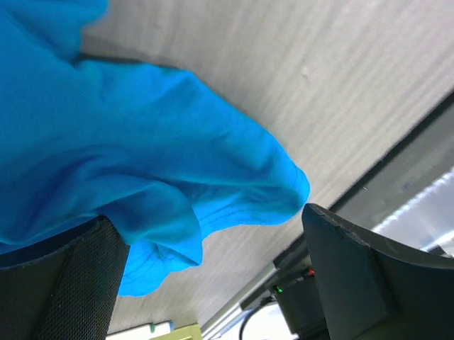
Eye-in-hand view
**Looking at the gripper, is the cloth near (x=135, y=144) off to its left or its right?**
Left

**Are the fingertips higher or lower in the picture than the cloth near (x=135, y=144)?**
Lower

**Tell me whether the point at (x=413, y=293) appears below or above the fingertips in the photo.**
Below

